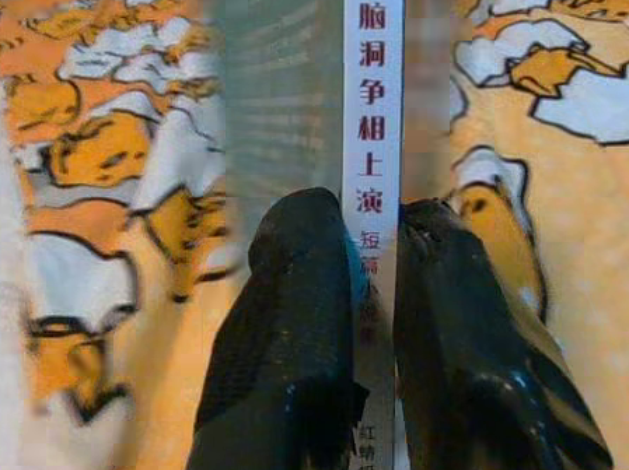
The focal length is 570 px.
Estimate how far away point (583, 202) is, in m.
0.382
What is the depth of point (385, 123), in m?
0.081
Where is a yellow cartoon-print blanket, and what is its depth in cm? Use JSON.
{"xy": [105, 59], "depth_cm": 75.7}
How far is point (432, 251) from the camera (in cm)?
7.6
